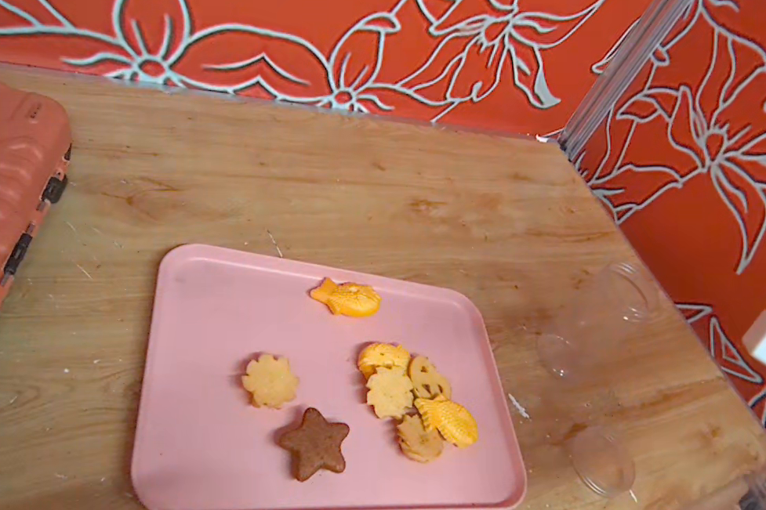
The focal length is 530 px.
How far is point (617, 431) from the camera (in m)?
0.56
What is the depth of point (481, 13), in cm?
68.2
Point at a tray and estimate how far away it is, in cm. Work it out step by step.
Pixel: (232, 308)
Opposite edges: (143, 382), (498, 376)
Apparent size = √((498 − 143)² + (382 − 376)²) = 355 px
Real size ≈ 31.3 cm
Depth = focal length × real size / apparent size = 530 × 31.3 / 355 = 46.7 cm
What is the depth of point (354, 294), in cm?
48.4
